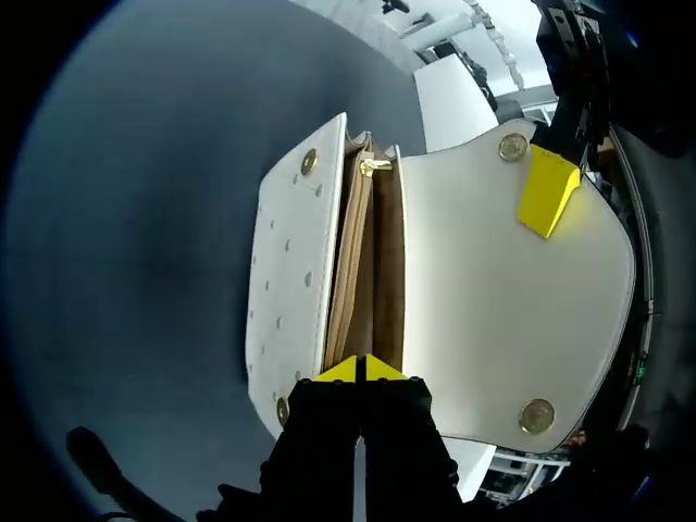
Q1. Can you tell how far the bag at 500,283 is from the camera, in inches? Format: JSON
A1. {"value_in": 4.4}

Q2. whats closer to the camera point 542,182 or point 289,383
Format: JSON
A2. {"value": "point 542,182"}

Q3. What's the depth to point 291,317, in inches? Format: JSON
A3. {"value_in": 4.6}

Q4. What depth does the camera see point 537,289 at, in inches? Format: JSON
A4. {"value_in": 3.7}

